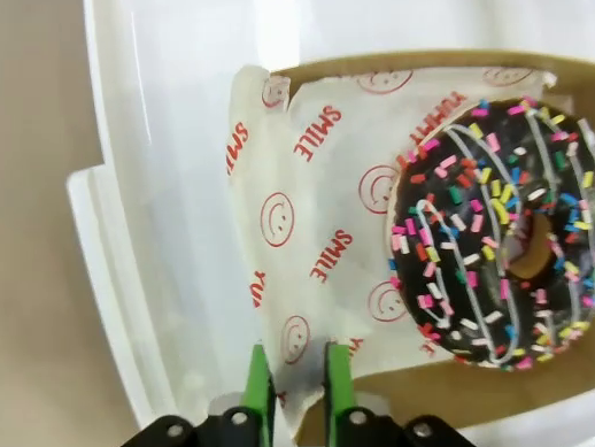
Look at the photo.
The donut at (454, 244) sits 12 centimetres from the camera.
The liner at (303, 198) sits 15 centimetres from the camera.
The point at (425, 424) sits 9 centimetres from the camera.
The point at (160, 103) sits 14 centimetres from the camera.
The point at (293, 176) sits 14 centimetres from the camera.
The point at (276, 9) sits 14 centimetres from the camera.
